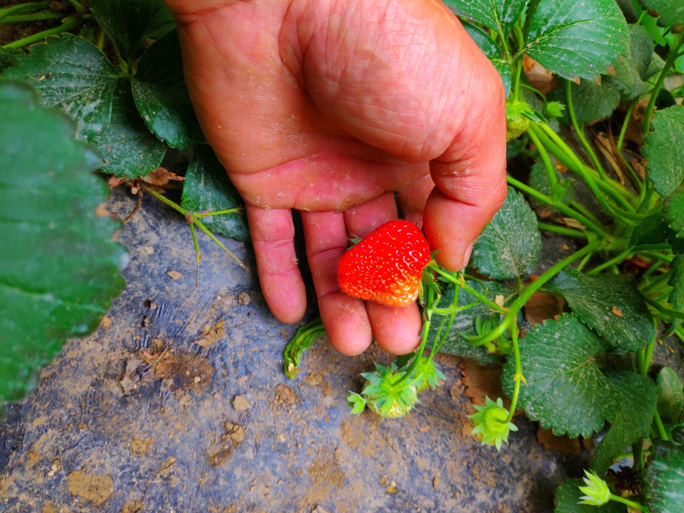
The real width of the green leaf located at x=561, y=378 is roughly 2in.
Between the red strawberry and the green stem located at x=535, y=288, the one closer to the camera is the red strawberry.
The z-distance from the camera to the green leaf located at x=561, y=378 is 10in.
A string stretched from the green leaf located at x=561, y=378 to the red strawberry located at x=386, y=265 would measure 4in.
